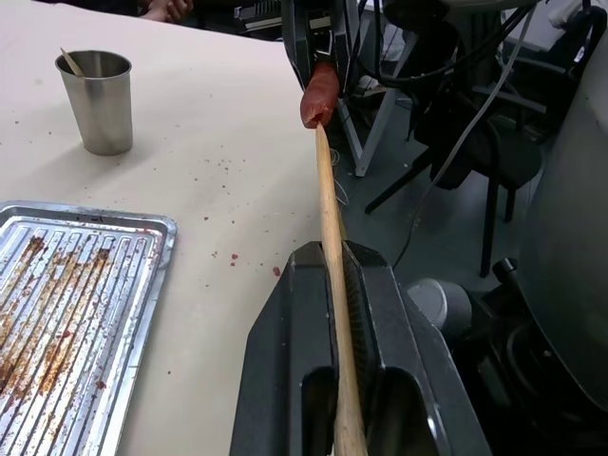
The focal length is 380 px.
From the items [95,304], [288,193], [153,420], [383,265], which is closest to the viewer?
[383,265]

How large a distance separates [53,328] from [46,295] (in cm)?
2.9

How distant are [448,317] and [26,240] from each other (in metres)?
0.438

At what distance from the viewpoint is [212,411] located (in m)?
0.224

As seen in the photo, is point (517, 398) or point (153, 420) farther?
point (517, 398)

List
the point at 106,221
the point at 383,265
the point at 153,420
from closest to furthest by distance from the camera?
the point at 383,265, the point at 153,420, the point at 106,221

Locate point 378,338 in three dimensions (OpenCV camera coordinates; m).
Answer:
(0.012, 0.018, 0.062)

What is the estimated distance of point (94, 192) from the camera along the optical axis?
0.342 metres

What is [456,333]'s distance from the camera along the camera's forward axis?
1.499 ft

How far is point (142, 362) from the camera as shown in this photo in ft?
0.781

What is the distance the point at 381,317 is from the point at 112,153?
1.282ft

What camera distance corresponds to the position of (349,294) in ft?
0.253

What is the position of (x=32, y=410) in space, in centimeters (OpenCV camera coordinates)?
(-15.0, 9.9, 20.7)

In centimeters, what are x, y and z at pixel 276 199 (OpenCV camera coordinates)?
(-2.7, -3.2, 37.9)

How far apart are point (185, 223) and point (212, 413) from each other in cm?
16.7

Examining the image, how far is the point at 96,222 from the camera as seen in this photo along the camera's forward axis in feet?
1.005

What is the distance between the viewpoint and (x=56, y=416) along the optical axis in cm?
20.8

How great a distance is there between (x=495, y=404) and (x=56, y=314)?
38.9 cm

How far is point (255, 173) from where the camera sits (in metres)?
0.404

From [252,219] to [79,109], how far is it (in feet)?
0.617

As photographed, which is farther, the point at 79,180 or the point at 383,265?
the point at 79,180

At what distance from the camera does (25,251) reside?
280mm

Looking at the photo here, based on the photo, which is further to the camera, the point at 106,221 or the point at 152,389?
the point at 106,221
